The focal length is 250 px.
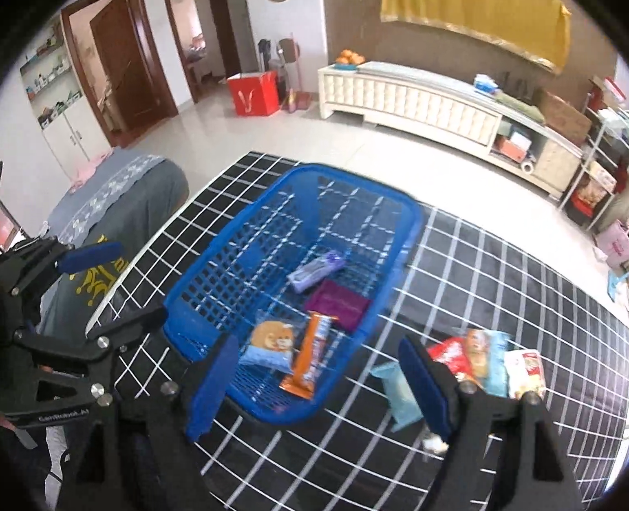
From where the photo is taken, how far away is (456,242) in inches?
14.13

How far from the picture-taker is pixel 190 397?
65 millimetres

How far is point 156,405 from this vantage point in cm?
5.8

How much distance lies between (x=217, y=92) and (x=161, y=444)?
3.284 metres

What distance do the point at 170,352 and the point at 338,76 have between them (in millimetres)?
1582

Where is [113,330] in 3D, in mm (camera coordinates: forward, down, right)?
(90, 35, -100)

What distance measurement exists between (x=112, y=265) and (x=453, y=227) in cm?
82.7

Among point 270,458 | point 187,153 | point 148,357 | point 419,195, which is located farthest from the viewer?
point 187,153

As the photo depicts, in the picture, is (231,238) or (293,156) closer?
(231,238)

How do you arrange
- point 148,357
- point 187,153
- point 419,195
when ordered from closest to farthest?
point 148,357 < point 419,195 < point 187,153

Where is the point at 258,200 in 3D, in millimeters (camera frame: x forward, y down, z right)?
(265, -60, -61)

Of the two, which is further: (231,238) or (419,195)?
(419,195)

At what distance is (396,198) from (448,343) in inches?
6.65

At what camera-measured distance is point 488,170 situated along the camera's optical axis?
3.694ft

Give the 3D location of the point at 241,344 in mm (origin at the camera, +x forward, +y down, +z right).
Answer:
(298, 114, -94)

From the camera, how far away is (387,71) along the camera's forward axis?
1071 millimetres

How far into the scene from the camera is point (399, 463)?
7.63 inches

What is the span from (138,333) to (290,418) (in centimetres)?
10.9

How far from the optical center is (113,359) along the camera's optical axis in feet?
0.268

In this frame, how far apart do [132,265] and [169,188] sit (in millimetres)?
347

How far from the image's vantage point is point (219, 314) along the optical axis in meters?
0.276

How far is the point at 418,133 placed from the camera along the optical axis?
127.6 cm
